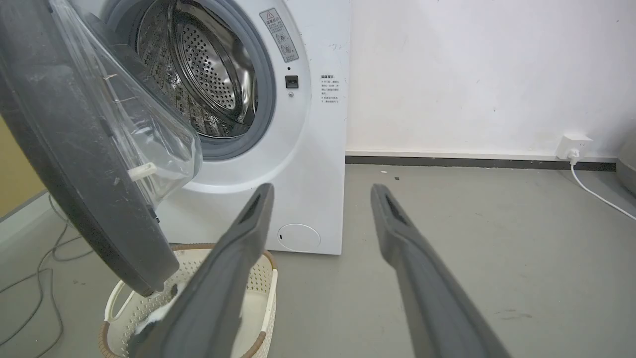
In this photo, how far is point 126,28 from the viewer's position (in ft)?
1.434

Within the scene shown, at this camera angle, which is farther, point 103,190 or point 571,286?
point 571,286

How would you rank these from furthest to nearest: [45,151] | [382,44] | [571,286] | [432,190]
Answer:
[432,190] → [382,44] → [571,286] → [45,151]

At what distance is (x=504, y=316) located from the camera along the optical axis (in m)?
0.533

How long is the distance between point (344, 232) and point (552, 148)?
0.927m

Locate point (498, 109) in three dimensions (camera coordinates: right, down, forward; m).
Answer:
(0.676, -0.251, 0.880)

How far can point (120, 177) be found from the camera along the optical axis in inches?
7.13

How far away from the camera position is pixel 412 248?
7.7 cm

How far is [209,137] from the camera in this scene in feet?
1.778

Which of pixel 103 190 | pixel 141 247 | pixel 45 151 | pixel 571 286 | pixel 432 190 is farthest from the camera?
pixel 432 190

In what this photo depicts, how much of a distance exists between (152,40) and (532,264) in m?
1.230

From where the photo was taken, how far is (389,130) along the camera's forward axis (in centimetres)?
96.9

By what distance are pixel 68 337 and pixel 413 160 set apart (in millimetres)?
1192

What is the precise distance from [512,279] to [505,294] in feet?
0.189

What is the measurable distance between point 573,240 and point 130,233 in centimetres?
105.2

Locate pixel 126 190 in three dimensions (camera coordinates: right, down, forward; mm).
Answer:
(-147, 10, 186)

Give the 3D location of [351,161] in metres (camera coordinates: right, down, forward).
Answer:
(0.151, -0.070, 1.051)

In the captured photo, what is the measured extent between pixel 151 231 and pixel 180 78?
762 millimetres

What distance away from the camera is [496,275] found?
61.8cm

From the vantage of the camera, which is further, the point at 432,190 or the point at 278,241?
the point at 432,190

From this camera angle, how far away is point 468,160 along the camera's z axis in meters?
1.000

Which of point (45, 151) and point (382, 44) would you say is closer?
point (45, 151)

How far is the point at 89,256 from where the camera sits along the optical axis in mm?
725
